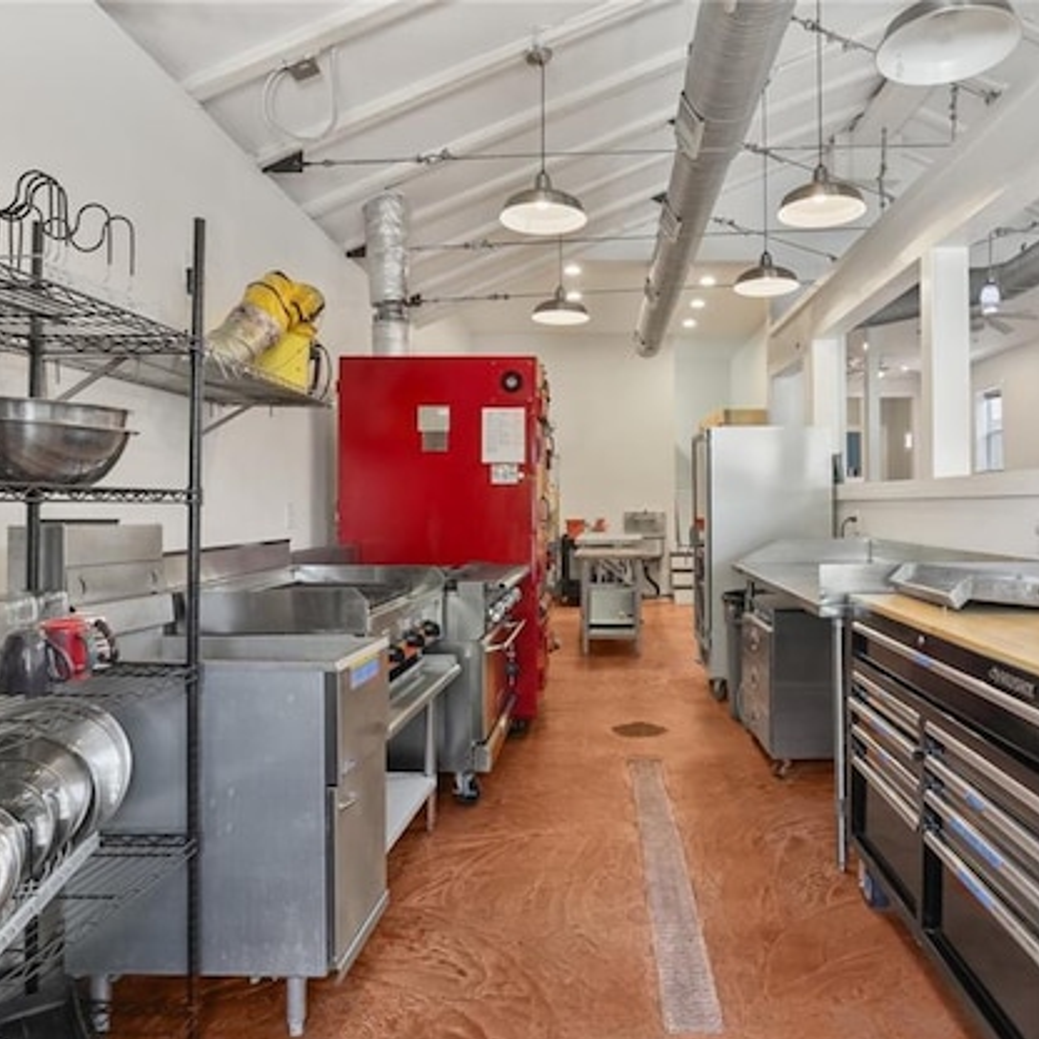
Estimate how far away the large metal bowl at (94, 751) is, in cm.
169.4
